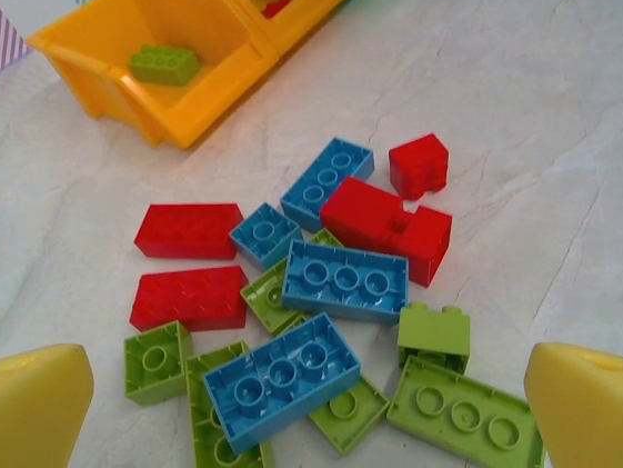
Operator: Report the longest visible dimension of the blue brick seen at (280, 381). (Unit: centimeters) Leave out the unit.
Robot: 6.3
Operator: open gripper how much for the blue brick seen at (280, 381)? (Unit: centimeters) Leave out the unit.
Robot: 3.5
Operator: Now determine: the red lego seen at (176, 231) or the lime green brick seen at (433, 335), which is farther from the camera?
Robot: red lego
Operator: I need the width of the red lego seen at (176, 231). (Unit: centimeters) Leave out the unit.
Robot: 3.5
Operator: How far does the camera sit from the blue brick seen at (280, 381)? (Unit: centimeters) Leave out the unit.
Robot: 19.8
